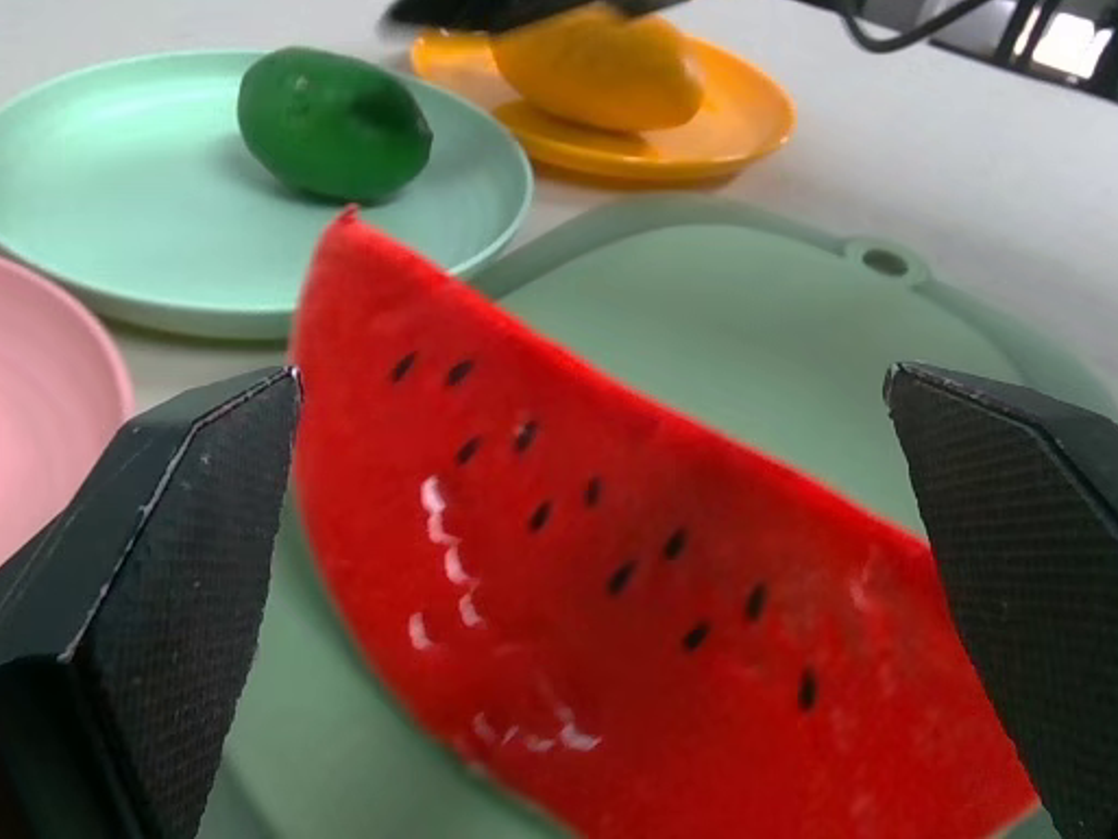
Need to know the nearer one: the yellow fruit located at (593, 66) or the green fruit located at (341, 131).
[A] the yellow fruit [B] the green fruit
B
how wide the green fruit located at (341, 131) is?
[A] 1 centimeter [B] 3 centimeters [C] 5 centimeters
C
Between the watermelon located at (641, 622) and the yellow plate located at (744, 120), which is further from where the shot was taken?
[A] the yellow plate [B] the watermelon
A
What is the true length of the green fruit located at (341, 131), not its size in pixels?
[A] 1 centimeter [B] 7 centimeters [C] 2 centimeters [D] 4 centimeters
B
